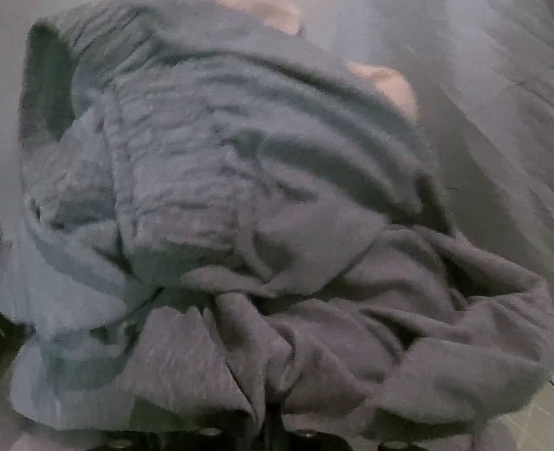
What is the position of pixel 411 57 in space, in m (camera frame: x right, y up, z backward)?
(0.144, 0.188, -0.406)

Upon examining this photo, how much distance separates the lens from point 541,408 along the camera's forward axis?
1.082ft

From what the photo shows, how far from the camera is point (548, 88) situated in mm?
303

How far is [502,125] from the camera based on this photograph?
13.94 inches

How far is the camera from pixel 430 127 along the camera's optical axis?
420mm

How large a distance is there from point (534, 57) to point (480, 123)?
9.4cm

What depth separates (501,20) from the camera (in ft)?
1.03

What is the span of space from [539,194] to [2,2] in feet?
1.54

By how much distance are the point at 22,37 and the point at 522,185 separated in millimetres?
440

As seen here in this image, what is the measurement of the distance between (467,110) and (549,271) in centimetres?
18.2

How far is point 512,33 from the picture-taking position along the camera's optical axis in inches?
12.24

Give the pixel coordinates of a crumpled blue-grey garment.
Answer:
[236,223]

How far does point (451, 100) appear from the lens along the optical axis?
389 millimetres

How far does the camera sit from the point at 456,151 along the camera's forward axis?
1.328 feet

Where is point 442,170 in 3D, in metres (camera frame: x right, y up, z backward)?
(0.180, 0.066, -0.428)
